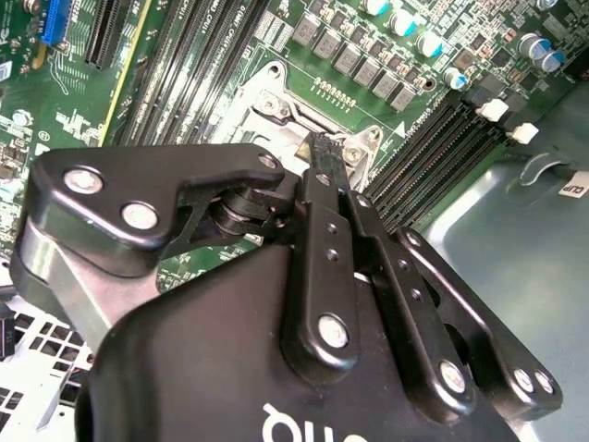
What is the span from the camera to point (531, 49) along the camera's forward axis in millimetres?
150

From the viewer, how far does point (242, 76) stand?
6.47 inches

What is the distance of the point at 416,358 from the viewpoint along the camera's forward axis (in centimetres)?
7.4

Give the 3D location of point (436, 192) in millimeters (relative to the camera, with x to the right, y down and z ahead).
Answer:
(77, -15, 200)

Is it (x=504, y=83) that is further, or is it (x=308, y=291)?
(x=504, y=83)

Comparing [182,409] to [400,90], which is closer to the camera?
[182,409]

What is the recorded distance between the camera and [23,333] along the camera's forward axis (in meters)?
0.266

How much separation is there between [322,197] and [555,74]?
0.133 meters

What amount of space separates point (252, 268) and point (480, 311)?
2.76 inches

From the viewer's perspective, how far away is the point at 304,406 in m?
0.061

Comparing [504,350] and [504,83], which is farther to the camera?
[504,83]

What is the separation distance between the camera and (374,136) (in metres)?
0.183

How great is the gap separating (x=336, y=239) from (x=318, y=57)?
0.100 meters

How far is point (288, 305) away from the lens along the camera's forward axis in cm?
7.5

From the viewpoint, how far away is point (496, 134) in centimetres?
16.7

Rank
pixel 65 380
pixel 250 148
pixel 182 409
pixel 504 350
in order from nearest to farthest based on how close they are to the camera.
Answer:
1. pixel 182 409
2. pixel 504 350
3. pixel 250 148
4. pixel 65 380

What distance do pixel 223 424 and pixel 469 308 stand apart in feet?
0.268

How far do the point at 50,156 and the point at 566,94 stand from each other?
207 mm

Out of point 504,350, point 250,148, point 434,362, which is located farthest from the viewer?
point 250,148

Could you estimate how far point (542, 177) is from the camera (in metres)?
0.170

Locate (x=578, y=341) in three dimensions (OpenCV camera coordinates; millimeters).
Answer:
(98, 42, 126)

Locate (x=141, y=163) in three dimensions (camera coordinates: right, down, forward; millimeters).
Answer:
(-36, -13, 85)

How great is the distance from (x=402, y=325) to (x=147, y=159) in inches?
2.79
